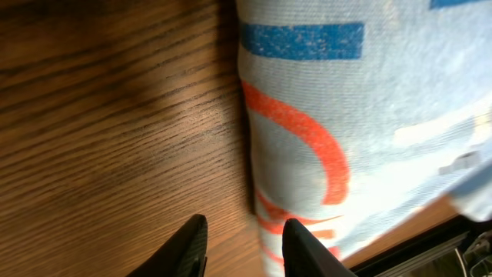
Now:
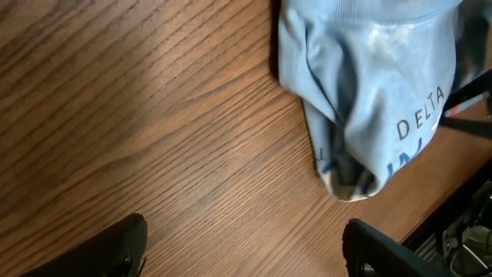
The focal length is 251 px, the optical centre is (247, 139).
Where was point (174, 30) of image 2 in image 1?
out of view
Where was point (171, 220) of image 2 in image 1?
[166, 148]
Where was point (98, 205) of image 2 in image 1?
[26, 87]
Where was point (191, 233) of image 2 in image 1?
[194, 173]
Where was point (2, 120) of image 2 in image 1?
out of view
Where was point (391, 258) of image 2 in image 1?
on the gripper
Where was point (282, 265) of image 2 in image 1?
hidden
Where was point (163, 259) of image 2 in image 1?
[144, 201]
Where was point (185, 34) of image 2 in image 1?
out of view
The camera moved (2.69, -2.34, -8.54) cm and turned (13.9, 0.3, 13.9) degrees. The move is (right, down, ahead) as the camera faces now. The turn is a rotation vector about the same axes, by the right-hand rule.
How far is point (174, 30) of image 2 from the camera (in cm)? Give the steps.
Same point in image 1: out of view, so can't triangulate
Estimated depth ≈ 15.3 cm
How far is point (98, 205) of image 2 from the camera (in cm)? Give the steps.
Same point in image 1: (26, 87)
Lens distortion: small
Without the rotation = (26, 87) rotated by (-13.9, -0.3, -13.9) degrees = (24, 203)
Parallax in x = 24 − 98 = -74 px
Pixels from centre = 24 − 247 = -223 px
Depth = (focal length × move right − pixels from centre × move ahead) ÷ parallax = (251 × 2.69 − (-223) × (-8.54)) ÷ (-74) = (675.19 − 1904.42) ÷ (-74) = -1229.23 ÷ (-74) = 16.6 cm
